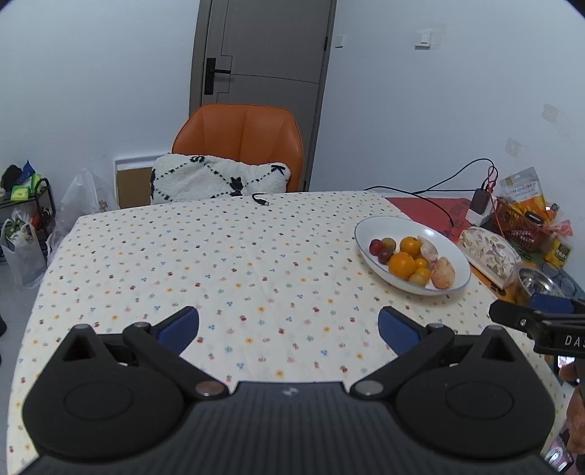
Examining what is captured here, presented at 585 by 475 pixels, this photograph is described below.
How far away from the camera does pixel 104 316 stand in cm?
26.2

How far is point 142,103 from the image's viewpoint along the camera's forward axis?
4.236 feet

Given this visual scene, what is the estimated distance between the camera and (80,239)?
1.231 ft

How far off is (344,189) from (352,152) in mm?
242

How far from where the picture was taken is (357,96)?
1378 mm

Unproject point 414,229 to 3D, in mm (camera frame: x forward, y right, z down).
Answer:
(480, 236, -27)

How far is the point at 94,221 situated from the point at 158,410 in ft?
1.705

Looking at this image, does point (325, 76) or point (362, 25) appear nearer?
point (362, 25)

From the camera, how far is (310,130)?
72.20 inches

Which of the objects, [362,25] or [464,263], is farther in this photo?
[362,25]

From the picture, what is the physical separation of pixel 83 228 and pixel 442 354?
54.9 centimetres

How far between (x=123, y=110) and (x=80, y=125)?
11.91 inches

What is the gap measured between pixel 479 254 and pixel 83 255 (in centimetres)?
70.6

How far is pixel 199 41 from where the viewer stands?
120.6 cm

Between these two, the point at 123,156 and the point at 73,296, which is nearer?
the point at 73,296

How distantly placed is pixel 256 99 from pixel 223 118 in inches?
31.20

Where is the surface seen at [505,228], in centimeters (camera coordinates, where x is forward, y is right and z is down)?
(64.1, 66.3, -4.9)

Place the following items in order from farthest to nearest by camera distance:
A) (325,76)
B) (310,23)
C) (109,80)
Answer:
(325,76) > (310,23) > (109,80)

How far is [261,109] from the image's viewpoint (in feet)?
3.106

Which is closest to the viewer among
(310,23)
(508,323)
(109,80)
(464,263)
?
(508,323)

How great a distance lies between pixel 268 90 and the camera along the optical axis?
1.559m

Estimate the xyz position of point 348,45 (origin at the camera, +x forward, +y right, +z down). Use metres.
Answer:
(1.326, 0.367, -1.234)

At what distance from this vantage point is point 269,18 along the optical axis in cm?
126.4
